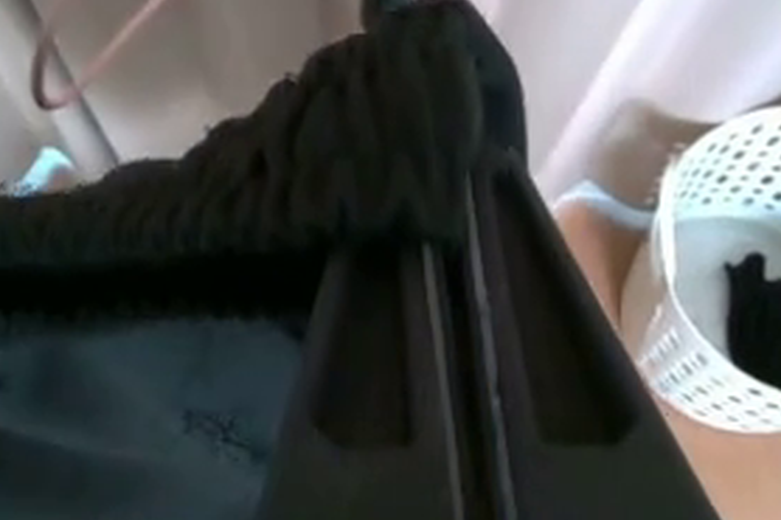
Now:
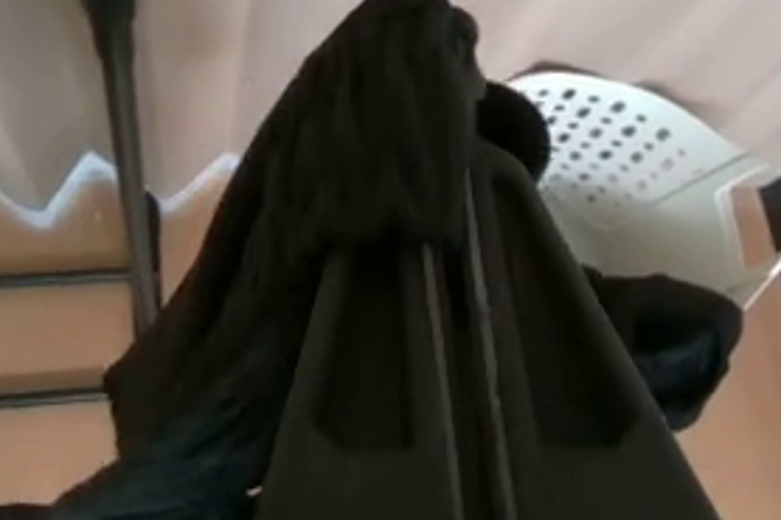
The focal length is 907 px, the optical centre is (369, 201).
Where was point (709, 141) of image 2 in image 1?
out of view
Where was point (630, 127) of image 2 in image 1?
out of view
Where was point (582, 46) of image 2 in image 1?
out of view
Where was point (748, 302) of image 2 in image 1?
out of view
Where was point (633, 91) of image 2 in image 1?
out of view
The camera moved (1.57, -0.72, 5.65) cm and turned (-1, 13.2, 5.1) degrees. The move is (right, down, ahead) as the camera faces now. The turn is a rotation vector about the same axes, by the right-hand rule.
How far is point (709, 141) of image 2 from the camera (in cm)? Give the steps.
Match in image 1: out of view, so can't triangulate
Depth ~ 115.9 cm
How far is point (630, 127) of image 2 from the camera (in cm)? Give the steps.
Match in image 1: out of view, so can't triangulate
Depth ~ 121.1 cm
